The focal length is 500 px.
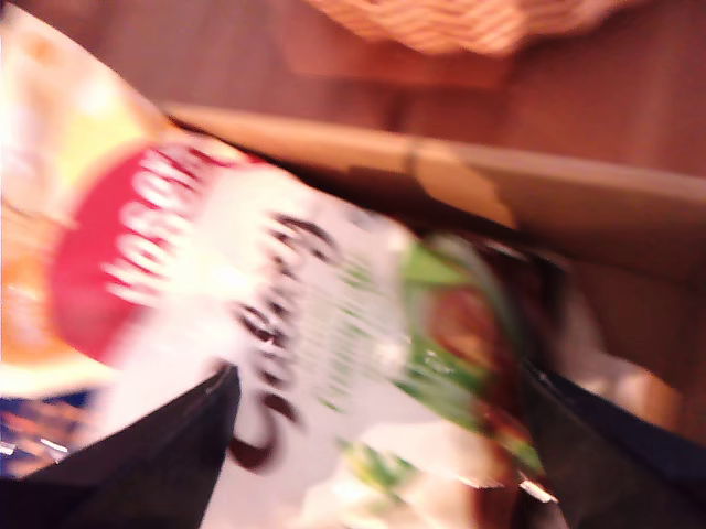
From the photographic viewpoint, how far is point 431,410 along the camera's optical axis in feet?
0.426

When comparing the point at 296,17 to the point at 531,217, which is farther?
the point at 296,17

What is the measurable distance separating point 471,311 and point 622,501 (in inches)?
2.47

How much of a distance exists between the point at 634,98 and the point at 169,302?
0.603 feet

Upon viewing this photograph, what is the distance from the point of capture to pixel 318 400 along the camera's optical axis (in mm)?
134

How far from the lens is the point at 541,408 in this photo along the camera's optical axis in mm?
118

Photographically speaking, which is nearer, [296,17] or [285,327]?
[285,327]

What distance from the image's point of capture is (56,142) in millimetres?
166

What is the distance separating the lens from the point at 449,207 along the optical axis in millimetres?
176

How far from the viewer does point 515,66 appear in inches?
8.43

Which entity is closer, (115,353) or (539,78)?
(115,353)

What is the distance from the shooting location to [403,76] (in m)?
0.237

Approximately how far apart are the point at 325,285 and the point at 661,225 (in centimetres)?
9.3

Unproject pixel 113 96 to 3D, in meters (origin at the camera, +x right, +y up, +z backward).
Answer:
(-0.086, 0.061, -0.175)

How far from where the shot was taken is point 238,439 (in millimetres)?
129

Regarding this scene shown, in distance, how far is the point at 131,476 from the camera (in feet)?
0.279

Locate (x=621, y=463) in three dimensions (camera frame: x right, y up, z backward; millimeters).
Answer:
(46, -34, -88)

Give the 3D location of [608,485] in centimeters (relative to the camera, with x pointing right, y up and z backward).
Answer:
(4.6, -4.0, -9.3)

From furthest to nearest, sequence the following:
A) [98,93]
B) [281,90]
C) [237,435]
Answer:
[281,90] > [98,93] > [237,435]

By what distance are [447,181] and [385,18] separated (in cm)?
8.0

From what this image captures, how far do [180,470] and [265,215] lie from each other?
8.7 centimetres

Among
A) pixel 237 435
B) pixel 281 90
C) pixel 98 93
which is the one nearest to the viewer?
pixel 237 435

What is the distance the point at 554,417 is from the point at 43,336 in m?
0.151
